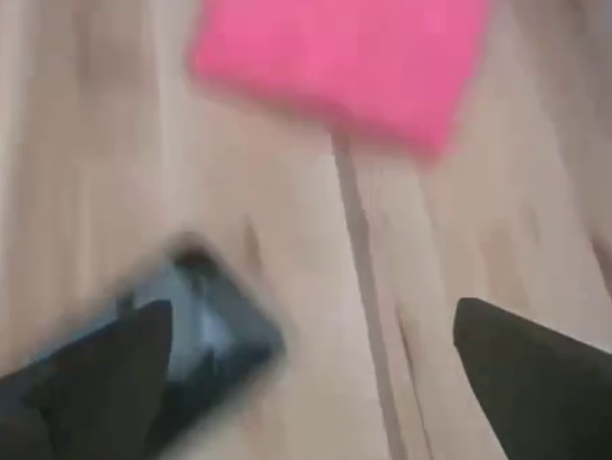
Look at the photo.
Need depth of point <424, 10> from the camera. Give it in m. 0.29 metres.
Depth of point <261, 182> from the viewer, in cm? 24 centimetres.
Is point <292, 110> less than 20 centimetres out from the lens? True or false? False.
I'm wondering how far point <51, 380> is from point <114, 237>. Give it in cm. 17 centimetres.
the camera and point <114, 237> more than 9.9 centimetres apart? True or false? True.
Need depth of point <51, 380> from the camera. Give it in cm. 6 centimetres.
